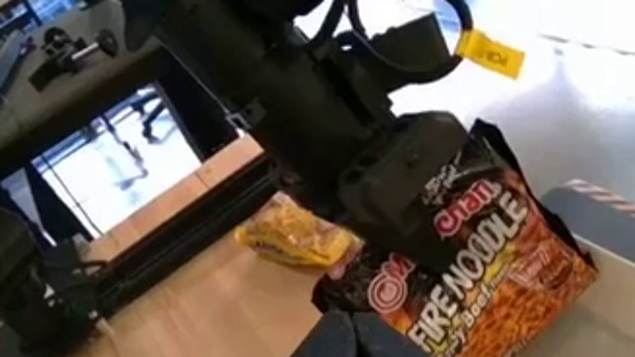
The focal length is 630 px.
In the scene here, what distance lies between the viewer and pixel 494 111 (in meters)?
2.32

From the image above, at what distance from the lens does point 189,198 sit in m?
0.80

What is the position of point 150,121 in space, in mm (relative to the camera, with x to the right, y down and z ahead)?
(-944, -318, 3537)

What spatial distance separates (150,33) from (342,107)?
0.10m

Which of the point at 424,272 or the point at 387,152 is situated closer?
the point at 387,152

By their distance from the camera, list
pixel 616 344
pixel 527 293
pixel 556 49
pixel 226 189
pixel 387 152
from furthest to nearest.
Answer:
pixel 556 49 > pixel 226 189 > pixel 616 344 > pixel 527 293 > pixel 387 152

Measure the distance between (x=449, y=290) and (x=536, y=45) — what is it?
2.41m

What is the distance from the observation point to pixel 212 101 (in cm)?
171.5

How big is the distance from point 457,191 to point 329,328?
275 mm

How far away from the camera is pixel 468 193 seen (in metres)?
0.36

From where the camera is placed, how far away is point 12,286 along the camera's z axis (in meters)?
0.61

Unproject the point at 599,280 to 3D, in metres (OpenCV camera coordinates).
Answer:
(0.173, 0.064, 0.391)

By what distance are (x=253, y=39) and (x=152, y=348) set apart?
39.7cm

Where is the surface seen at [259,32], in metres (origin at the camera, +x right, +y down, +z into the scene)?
(-0.028, -0.070, 0.308)

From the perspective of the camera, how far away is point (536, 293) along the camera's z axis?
1.202ft

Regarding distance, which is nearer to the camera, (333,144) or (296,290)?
(333,144)

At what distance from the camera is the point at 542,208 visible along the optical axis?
14.94 inches

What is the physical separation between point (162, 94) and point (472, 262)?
4.724ft

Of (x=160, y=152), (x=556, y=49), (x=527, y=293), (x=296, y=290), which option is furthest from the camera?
(x=160, y=152)

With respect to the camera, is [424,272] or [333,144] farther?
[424,272]

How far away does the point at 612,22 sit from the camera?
244.9 cm

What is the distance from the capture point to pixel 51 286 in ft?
2.22

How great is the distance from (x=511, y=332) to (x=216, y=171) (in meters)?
0.53
